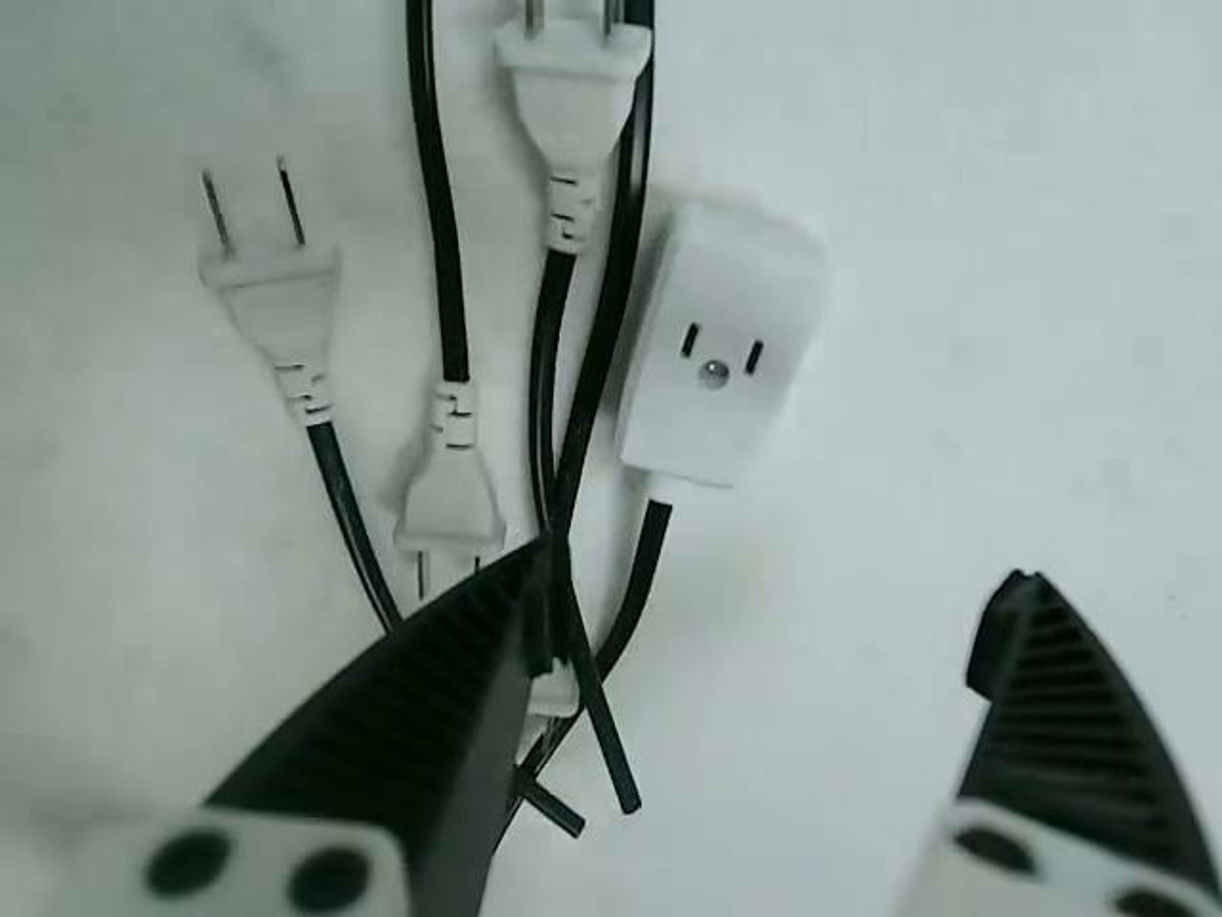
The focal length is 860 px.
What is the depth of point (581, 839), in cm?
25.2
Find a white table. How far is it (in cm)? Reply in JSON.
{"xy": [993, 230], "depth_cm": 16.5}
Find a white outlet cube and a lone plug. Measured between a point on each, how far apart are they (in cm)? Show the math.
White outlet cube: at (716, 352), depth ≈ 16.3 cm
Lone plug: at (270, 287), depth ≈ 17.9 cm
Gap across the image ≈ 9.1 cm
Depth gap = 17.9 − 16.3 = 1.6 cm
Total distance = √(gap across the image² + depth gap²) = √(9.1² + 1.6²) = 9.2 cm
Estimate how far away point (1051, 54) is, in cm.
15.1
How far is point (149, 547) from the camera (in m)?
0.212
